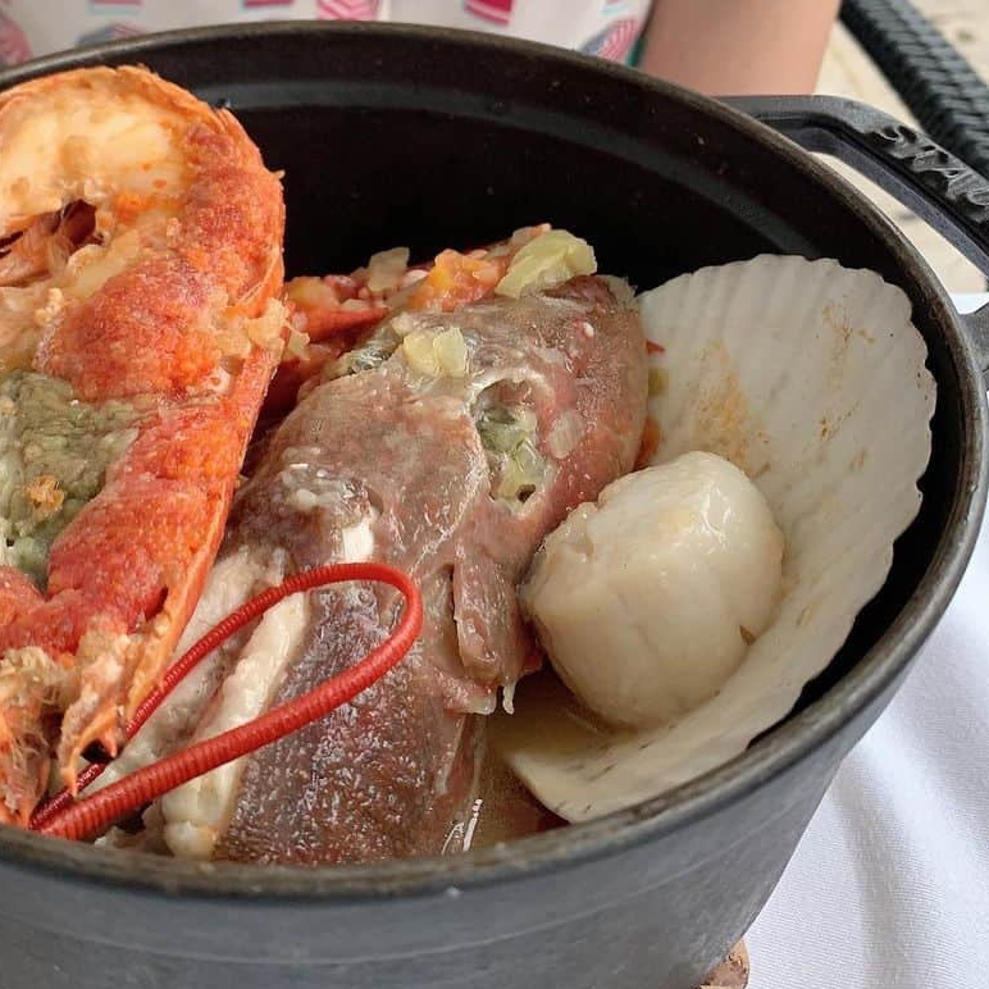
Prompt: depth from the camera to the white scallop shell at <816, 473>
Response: 38.2 cm

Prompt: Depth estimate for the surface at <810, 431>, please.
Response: 38.9 cm

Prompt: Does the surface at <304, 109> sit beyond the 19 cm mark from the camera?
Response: yep

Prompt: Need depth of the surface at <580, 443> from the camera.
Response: 39.6 cm

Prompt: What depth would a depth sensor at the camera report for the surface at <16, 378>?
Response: 39.4 cm

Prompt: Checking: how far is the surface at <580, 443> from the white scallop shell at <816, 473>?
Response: 4.6 cm

